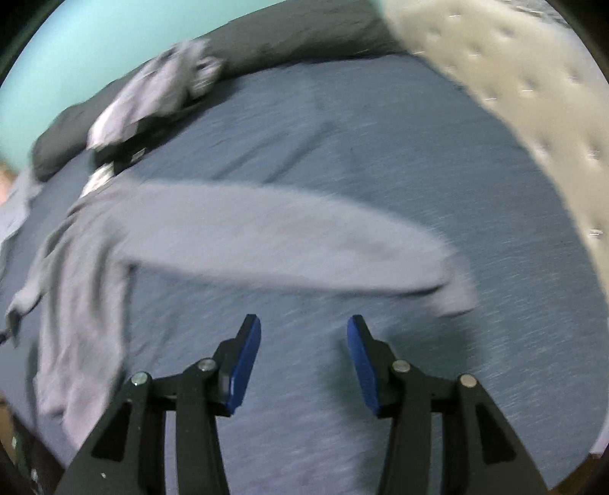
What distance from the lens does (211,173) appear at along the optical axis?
0.374 m

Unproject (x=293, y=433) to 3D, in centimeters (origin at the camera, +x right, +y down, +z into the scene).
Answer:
(-1.1, 17.2, 19.0)

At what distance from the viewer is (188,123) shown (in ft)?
1.595

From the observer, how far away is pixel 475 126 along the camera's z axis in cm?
32.8

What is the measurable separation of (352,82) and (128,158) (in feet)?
2.005

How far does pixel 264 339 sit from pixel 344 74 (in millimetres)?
668

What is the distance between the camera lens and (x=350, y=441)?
179 mm

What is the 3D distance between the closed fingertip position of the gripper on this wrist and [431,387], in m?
0.077

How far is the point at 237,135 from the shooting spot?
419mm

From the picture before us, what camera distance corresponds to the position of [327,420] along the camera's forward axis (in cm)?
19.2

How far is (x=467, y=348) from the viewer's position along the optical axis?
190mm

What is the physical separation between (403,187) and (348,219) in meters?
0.116

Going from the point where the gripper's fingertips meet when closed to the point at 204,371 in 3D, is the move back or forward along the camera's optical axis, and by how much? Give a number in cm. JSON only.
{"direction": "back", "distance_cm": 5.7}

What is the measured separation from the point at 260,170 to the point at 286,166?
0.044 metres

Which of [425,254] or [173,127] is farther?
[173,127]

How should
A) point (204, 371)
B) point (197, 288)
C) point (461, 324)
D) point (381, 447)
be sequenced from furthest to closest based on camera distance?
point (197, 288)
point (461, 324)
point (381, 447)
point (204, 371)

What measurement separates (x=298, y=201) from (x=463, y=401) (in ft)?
0.872

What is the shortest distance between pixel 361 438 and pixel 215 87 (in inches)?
36.41

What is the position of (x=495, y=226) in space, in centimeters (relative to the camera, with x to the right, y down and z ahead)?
(26.5, -4.9, 24.3)

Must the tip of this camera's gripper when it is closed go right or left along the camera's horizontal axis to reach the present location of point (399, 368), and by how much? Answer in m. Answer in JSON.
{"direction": "right", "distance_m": 0.034}

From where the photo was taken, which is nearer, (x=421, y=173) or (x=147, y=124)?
(x=421, y=173)

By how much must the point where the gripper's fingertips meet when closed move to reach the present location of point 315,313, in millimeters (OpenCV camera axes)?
(11, 18, 117)

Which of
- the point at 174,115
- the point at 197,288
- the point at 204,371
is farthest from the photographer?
the point at 174,115

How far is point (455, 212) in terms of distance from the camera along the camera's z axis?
0.873 ft

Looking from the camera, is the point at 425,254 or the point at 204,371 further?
the point at 425,254

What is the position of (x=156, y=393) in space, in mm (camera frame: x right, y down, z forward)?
(-54, 48, 63)

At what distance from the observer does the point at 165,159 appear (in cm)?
42.7
